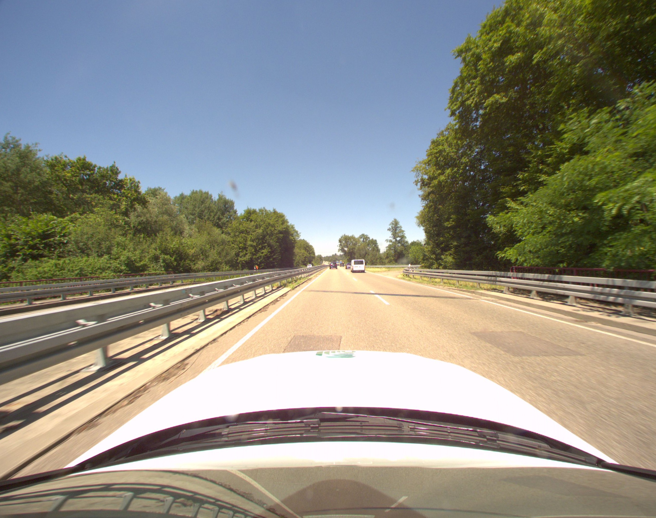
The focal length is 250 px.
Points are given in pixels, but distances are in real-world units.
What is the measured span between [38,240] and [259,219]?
4207 centimetres

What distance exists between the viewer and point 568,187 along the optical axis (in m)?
6.64

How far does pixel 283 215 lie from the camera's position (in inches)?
2657

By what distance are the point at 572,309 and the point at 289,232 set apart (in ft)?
211

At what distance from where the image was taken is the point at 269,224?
6292 cm

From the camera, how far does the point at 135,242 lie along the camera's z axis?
25507mm

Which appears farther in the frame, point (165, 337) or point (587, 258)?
point (587, 258)

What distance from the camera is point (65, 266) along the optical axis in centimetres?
1675

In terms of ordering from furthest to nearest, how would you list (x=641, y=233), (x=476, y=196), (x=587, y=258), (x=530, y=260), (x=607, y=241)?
(x=476, y=196), (x=530, y=260), (x=587, y=258), (x=607, y=241), (x=641, y=233)

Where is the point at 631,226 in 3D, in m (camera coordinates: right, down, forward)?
(8.83, -0.91, 7.24)

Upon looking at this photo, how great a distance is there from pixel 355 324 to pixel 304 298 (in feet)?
15.2

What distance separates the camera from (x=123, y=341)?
3412 mm

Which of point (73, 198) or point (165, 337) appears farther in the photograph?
point (73, 198)

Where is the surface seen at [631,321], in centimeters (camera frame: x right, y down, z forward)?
(638, 134, 525)

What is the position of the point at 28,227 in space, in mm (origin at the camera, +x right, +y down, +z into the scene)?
(-25359, -2448, 20476)

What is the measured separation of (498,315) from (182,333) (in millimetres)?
7798

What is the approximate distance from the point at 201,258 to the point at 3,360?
103 feet

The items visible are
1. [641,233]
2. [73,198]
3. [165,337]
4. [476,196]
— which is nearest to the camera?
[165,337]

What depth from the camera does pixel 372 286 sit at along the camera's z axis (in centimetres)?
1501

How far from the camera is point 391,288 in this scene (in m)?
13.7

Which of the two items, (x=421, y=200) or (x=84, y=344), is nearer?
(x=84, y=344)

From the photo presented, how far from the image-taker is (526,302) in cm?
791

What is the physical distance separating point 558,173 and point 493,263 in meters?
10.9
